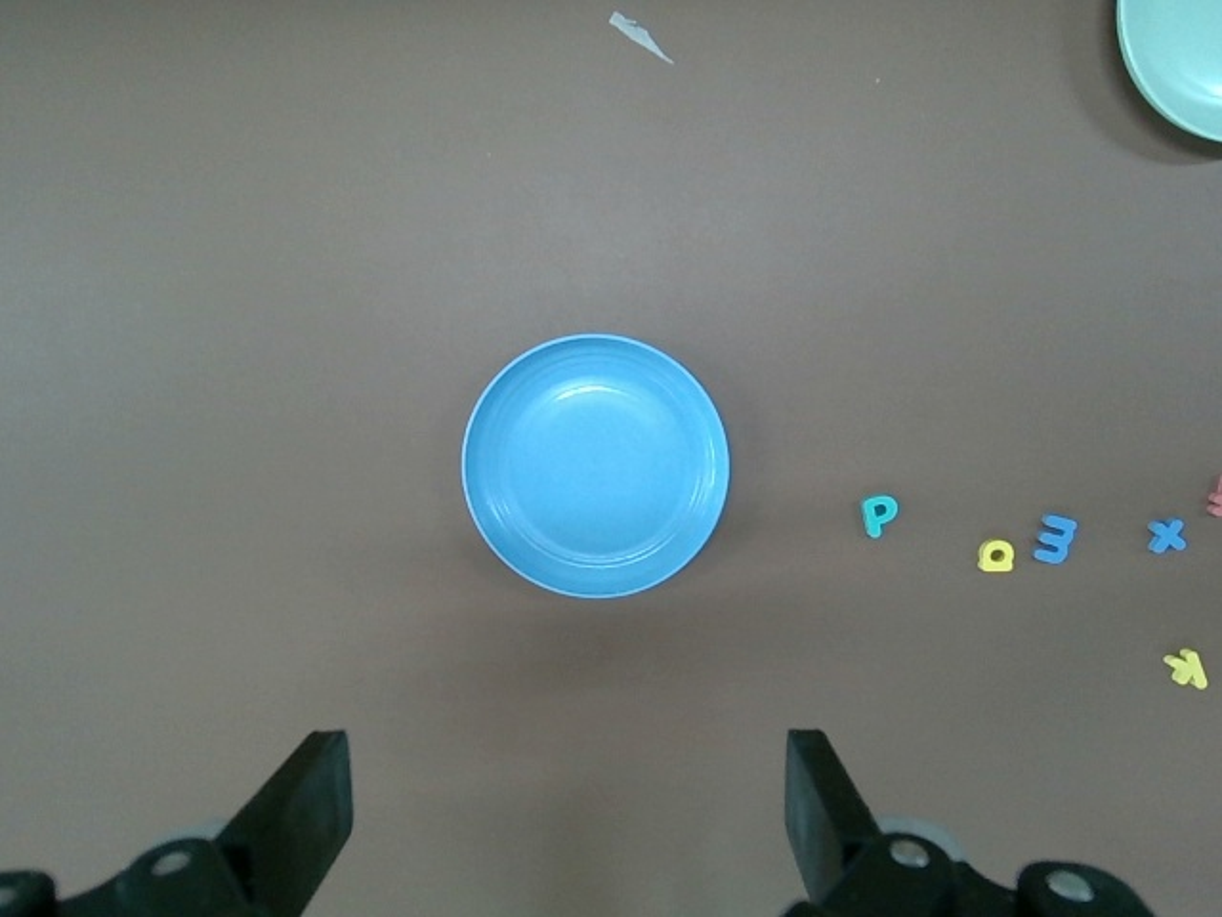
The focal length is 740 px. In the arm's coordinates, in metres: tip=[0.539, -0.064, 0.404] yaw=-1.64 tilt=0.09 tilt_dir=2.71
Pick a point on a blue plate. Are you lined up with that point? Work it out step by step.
Blue plate: at (598, 463)
Going straight down, the gripper lands at: (620, 457)
Error right in the picture ≈ -0.017 m
Error up in the picture ≈ -0.005 m
Picture right, in the arm's axes = (cos(yaw), sin(yaw)) = (cos(-1.64), sin(-1.64)) = (-0.069, -0.998)
Picture up, in the arm's axes = (-sin(yaw), cos(yaw)) = (0.998, -0.069)
Move = error right * picture right + error up * picture up = -0.017 * (-0.069, -0.998) + (-0.005) * (0.998, -0.069) = (-0.004, 0.017) m
New position = tip + move = (0.539, -0.064) + (-0.004, 0.017) = (0.535, -0.047) m
Length of the move = sqrt((-0.004)^2 + 0.017^2) = 0.017 m
Lined up (within 0.02 m)? 0.017 < 0.02, so yes
